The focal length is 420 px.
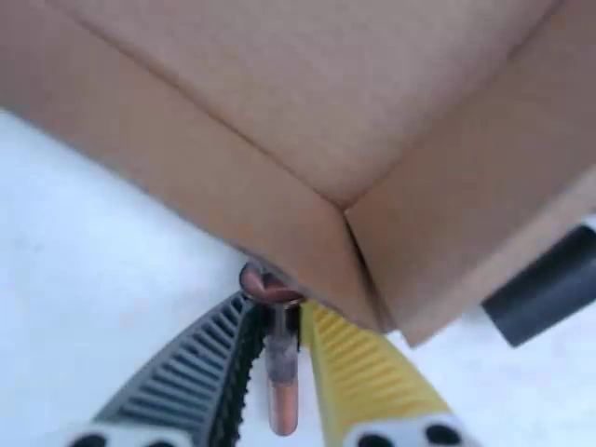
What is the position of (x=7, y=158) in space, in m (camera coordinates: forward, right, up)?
(0.108, -0.074, 0.017)

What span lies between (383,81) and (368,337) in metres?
0.06

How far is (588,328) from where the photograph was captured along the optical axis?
142 mm

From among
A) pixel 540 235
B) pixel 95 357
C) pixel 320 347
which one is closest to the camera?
pixel 540 235

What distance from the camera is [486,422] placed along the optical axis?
15.9cm

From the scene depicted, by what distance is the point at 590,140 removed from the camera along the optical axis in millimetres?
71

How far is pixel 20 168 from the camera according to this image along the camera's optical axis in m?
0.11

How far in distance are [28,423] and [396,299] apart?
5.76 inches

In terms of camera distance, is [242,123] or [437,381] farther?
[437,381]

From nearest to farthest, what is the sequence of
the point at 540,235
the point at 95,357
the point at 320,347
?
the point at 540,235 → the point at 320,347 → the point at 95,357

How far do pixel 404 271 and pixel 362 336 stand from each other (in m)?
0.02

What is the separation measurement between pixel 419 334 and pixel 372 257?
0.02 meters

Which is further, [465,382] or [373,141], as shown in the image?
[465,382]

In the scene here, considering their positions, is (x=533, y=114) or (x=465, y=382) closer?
(x=533, y=114)

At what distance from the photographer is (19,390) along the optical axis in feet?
0.47

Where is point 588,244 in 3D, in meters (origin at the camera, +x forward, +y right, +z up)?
(0.116, 0.080, -0.006)

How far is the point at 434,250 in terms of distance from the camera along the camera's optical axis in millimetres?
85

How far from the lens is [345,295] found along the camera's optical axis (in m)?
0.09

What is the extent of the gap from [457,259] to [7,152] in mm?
110

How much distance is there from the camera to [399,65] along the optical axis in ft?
0.32

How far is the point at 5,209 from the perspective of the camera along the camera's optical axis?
11.4 cm

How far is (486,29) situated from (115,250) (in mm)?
111

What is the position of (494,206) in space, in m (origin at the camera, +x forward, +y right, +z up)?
(0.080, 0.037, 0.003)
